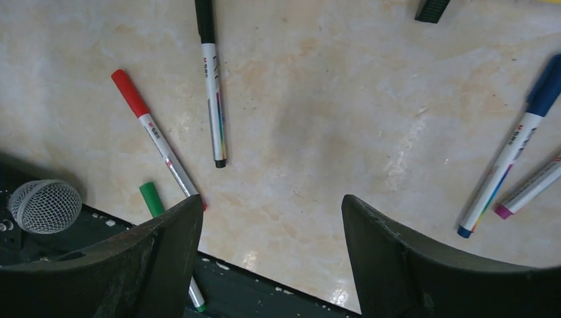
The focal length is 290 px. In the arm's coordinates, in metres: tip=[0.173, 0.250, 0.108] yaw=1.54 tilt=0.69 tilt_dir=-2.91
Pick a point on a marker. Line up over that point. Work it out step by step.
Marker: pixel (546, 91)
Spot straight below the gripper: (298, 162)
Error right in the image ≈ 0.165 m
Error up in the image ≈ 0.058 m
Image right, in the arm's axes = (cos(yaw), sin(yaw)) = (cos(1.54), sin(1.54)) = (0.031, 1.000)
Image up, in the arm's axes = (-sin(yaw), cos(yaw)) = (-1.000, 0.031)
Move = error right · image right + error up · image up = 0.165 · (0.031, 1.000) + 0.058 · (-1.000, 0.031) = (-0.053, 0.167) m
Goal = tip + move = (0.173, 0.250) + (-0.053, 0.167) = (0.120, 0.417) m
Length of the move = √((-0.053)² + 0.167²) = 0.175 m
Lined up to begin with (within 0.02 m)? 0.175 ≥ 0.02, so no
